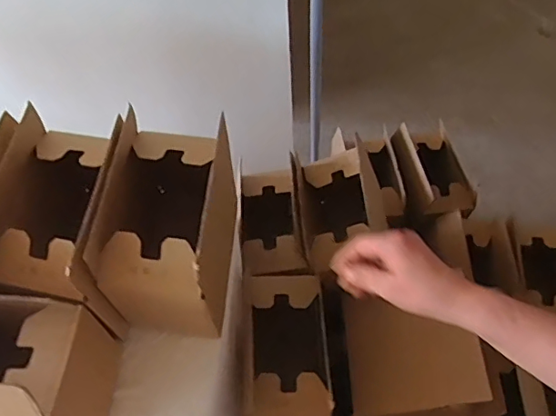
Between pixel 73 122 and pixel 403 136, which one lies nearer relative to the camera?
pixel 73 122

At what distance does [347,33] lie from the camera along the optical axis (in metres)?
2.19

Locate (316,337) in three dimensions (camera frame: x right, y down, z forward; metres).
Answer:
(0.061, 0.205, 0.815)

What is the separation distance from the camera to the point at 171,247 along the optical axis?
0.59m

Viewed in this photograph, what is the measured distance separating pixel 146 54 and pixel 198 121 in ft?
0.57

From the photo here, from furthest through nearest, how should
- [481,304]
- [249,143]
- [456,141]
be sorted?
[456,141]
[249,143]
[481,304]

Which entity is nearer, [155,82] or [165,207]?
[165,207]

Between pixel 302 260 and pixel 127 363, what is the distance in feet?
1.07

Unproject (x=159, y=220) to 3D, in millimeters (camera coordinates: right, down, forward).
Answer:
(-195, 20, 854)

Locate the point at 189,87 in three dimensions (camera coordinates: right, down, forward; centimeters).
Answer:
(-16.5, -22.6, 97.0)

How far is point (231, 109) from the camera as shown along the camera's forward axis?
1003mm

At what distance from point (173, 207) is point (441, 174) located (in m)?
0.65

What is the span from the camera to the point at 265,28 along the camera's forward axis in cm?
81.7

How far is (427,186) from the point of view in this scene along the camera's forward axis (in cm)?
116.2

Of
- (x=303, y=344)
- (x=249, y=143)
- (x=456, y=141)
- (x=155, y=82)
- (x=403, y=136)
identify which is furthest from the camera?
(x=456, y=141)

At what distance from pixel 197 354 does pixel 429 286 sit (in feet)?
1.27

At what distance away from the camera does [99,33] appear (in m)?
0.87

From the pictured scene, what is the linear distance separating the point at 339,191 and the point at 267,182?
144 mm

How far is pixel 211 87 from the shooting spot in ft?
3.18

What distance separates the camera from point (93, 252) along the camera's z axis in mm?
566

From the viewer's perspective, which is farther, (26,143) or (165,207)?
(165,207)

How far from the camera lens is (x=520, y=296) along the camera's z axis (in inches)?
40.52

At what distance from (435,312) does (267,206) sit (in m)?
0.57
